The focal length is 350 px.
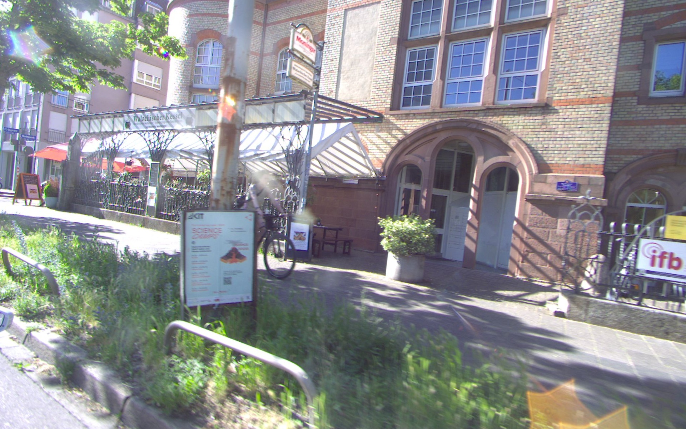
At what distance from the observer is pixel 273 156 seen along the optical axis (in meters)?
8.74

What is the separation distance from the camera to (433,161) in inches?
421

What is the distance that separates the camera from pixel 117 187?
12461 mm

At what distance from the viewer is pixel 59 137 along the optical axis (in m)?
27.6

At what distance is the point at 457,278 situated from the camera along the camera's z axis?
8186mm

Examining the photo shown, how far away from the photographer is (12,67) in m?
7.47

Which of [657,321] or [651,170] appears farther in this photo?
[651,170]

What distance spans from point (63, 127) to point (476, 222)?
107 feet

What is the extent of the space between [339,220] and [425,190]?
10.0 ft

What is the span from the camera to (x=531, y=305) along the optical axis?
598cm

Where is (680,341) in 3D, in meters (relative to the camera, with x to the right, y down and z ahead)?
(4.42, 1.48, 4.64)

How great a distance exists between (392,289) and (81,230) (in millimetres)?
8465

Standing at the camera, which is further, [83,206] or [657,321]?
[83,206]

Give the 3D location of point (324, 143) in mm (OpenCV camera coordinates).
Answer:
(-511, -1928, 8785)

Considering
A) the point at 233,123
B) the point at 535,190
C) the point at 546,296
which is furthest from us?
the point at 535,190

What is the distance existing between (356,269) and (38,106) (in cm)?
3209

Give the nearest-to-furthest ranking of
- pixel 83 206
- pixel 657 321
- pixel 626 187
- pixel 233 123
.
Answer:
1. pixel 233 123
2. pixel 657 321
3. pixel 626 187
4. pixel 83 206

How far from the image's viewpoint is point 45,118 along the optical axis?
2727cm

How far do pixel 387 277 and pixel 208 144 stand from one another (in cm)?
690

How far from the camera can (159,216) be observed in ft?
36.6

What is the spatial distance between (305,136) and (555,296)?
692 centimetres

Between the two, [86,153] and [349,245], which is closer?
[349,245]

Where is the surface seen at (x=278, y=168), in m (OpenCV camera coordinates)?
(-2.52, -2.02, 13.35)
